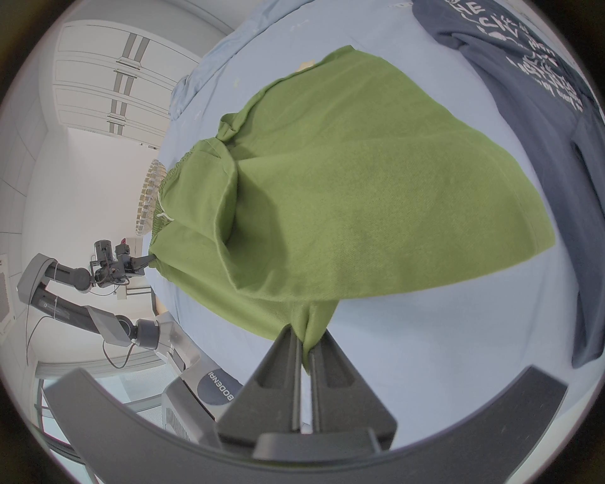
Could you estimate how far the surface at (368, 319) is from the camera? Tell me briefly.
About 10.4 centimetres from the camera.
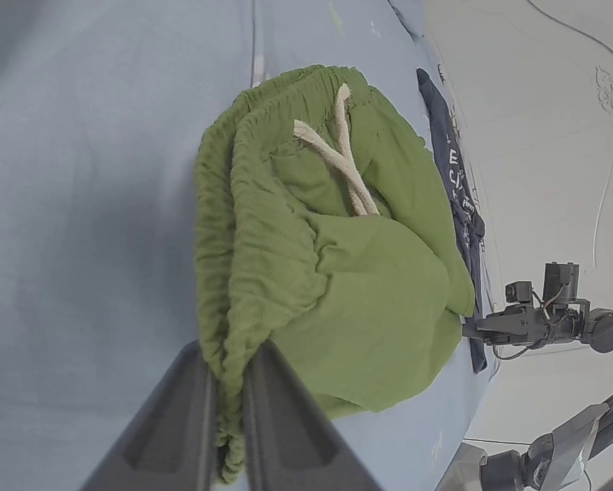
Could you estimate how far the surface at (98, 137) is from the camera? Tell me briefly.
About 9.7 centimetres from the camera.
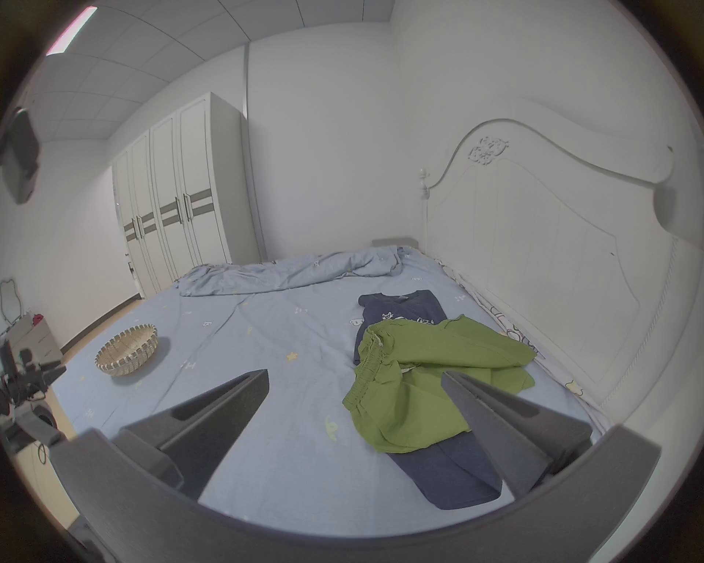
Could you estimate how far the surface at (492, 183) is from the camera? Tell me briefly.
About 50.7 centimetres from the camera.
